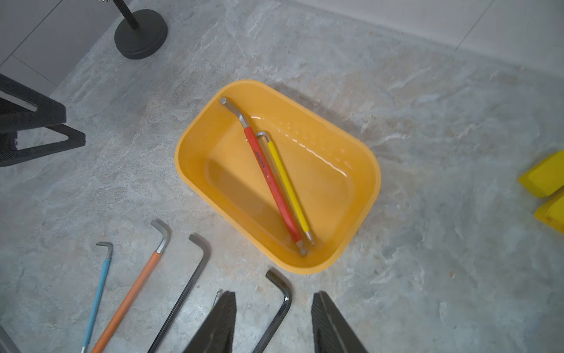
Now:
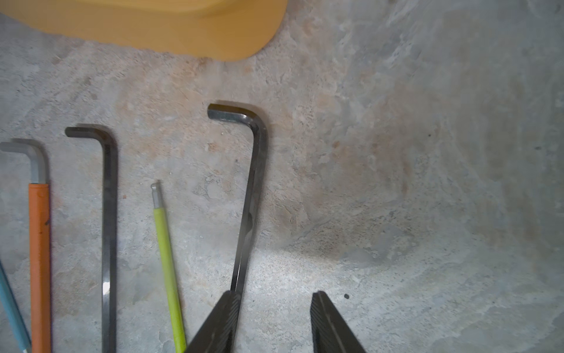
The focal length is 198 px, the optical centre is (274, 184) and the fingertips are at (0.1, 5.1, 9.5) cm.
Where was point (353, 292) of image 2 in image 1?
out of view
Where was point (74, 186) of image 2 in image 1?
[174, 263]
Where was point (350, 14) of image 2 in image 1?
[354, 265]
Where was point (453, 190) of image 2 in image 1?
out of view
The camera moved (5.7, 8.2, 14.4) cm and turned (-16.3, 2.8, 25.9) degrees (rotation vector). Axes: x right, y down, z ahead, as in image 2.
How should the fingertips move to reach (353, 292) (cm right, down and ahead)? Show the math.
Same point in image 1: out of view, so can't triangulate
Depth: about 14.8 cm
Right of the camera: about 5.9 cm
Down from the camera: about 7.5 cm
Offset = (right, down, depth) - fingertips = (5.9, 7.5, 14.8) - (0.1, 5.1, 9.5) = (5.8, 2.4, 5.3) cm
If I closed now, would that point be between the fingertips? no
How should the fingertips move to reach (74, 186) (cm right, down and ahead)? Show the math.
Same point in image 1: (174, 263)
Lens distortion: small
Corrected for the turn = (174, 263) rotated by (16.3, -2.8, -25.9) degrees = (202, 240)
Parallax in x = 202 - 74 = 128 px
Pixels from centre = 202 - 274 = -72 px
Depth = (focal length * move right - pixels from centre * move ahead) / parallax = (198 * 5.7 - (-72) * 14.4) / 128 = (1128.6 - (-1036.8)) / 128 = 2165.4 / 128 = 16.9 cm
Right of the camera = (x - centre x) * depth / focal length = (74 - 274) * 16.9 / 198 = -17.1 cm
Down from the camera = (y - centre y) * depth / focal length = (186 - 184) * 16.9 / 198 = 0.2 cm
Offset = (right, down, depth) - fingertips = (-17.1, 0.2, 16.9) - (0.1, 5.1, 9.5) = (-17.2, -4.9, 7.4) cm
If I closed now, would that point be between the fingertips? no
